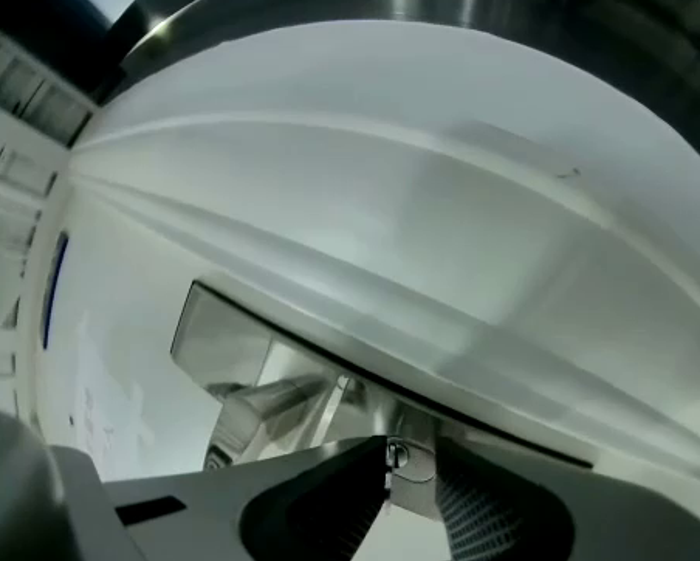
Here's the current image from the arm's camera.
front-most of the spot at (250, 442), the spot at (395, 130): the spot at (250, 442)
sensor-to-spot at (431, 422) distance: 4 inches
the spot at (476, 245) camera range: 4 inches
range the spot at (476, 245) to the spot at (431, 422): 4 inches
